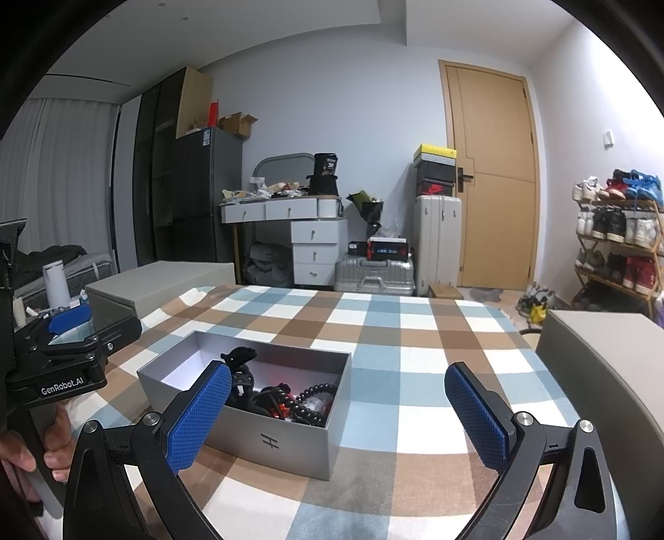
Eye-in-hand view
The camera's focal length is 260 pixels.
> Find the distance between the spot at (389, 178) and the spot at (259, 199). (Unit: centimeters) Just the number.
104.7
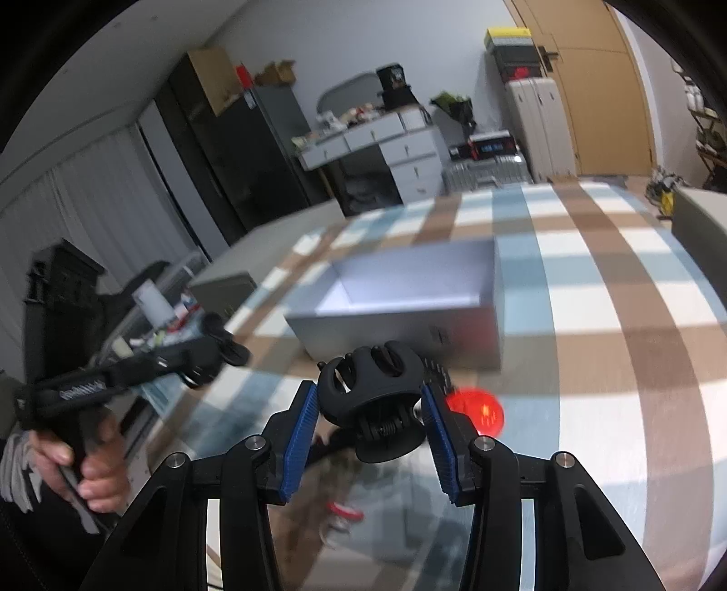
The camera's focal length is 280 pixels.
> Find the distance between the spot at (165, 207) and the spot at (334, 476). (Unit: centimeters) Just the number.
364.9
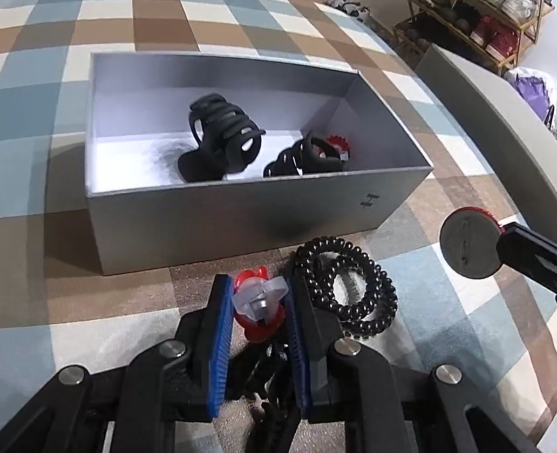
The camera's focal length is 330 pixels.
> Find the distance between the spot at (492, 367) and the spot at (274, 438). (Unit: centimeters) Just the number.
17.7
